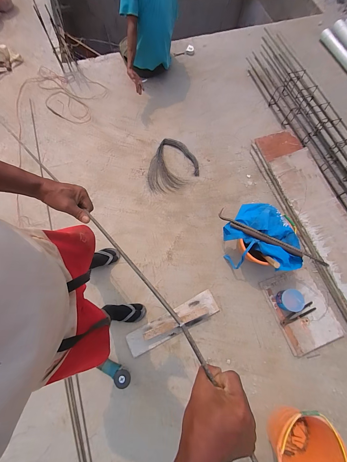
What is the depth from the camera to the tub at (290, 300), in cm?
125.0
